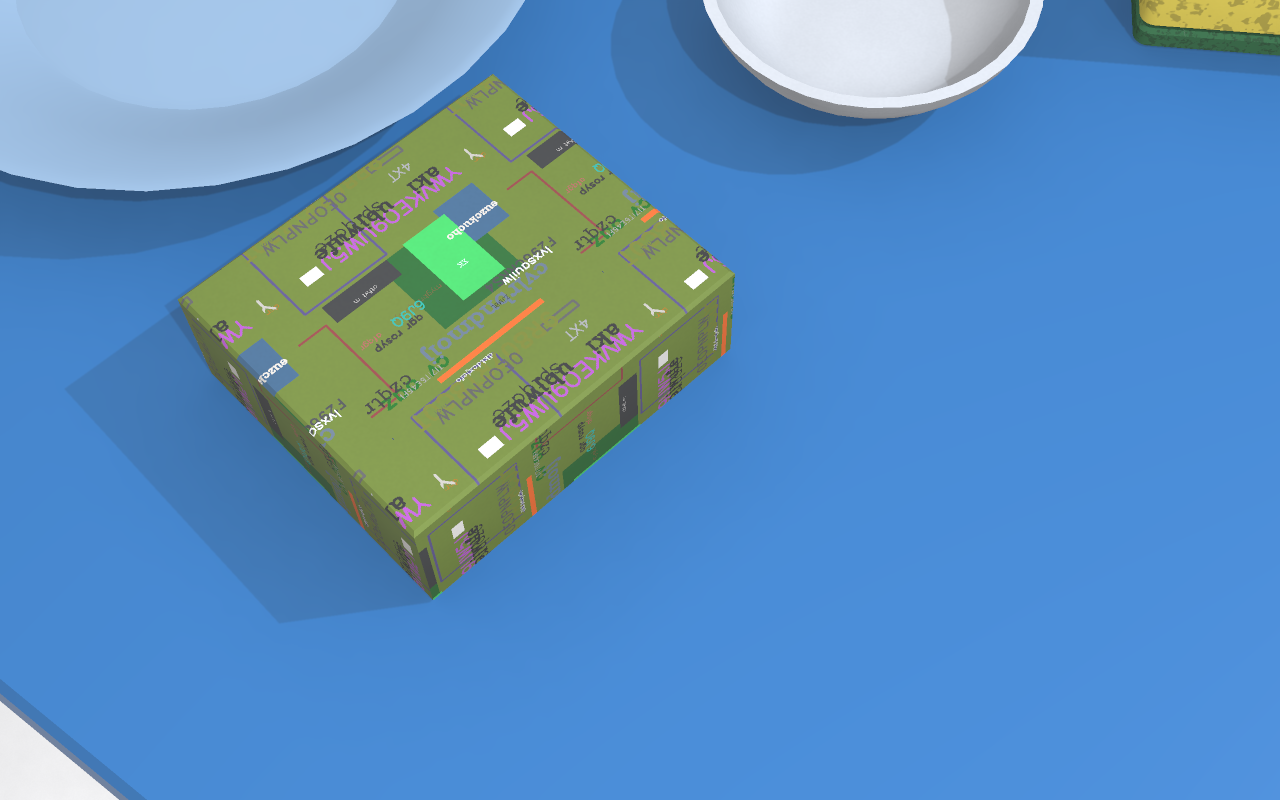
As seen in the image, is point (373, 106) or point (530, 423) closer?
point (530, 423)

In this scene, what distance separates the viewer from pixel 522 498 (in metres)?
0.332

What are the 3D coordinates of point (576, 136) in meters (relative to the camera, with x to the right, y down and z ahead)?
(-0.015, -0.062, 0.393)

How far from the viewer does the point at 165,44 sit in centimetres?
40.4

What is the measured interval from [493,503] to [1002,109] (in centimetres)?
16.2

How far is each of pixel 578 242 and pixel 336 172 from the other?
0.079m

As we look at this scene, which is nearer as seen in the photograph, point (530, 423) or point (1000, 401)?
point (530, 423)

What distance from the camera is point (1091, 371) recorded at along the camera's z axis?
14.09 inches

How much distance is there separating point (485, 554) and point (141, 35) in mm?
165

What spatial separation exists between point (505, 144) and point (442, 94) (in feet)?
0.177

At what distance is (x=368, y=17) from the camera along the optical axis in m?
0.407

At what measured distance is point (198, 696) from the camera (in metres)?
0.324

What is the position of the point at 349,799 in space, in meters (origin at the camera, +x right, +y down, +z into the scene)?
(-0.055, 0.075, 0.313)

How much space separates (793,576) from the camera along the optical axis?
0.335 m

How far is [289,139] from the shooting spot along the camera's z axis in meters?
0.371

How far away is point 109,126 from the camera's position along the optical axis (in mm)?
384

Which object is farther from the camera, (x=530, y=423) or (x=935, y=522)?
(x=935, y=522)

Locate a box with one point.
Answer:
(463,328)
